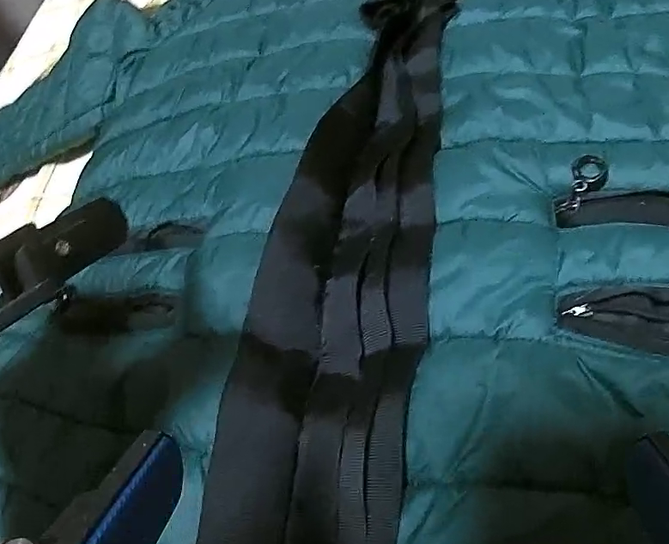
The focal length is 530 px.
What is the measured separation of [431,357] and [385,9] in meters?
0.22

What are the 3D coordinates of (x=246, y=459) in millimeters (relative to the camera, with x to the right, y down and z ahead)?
(-31, 62, 169)

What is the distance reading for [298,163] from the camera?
251 millimetres

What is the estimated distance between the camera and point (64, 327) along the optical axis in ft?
0.86

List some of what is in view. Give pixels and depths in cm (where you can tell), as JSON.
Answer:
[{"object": "black zipper band", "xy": [375, 227]}, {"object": "dark green quilted jacket", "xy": [633, 125], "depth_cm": 19.5}]

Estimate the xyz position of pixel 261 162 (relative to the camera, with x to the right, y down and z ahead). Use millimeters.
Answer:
(-37, -55, 262)

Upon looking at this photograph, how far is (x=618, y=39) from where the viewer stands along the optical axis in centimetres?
22.5

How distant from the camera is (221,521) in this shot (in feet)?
0.52

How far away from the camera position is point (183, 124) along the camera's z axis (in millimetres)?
312

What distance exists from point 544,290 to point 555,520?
7.9cm

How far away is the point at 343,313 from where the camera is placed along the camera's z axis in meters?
0.20

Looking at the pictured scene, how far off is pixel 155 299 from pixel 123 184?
4.28 inches

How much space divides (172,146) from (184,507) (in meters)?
0.21

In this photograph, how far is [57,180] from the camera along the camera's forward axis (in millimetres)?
413

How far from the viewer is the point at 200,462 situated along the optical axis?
6.90 inches

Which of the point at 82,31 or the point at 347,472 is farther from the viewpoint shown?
the point at 82,31

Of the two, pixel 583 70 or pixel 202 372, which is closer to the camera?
pixel 202 372

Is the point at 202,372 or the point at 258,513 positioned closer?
the point at 258,513
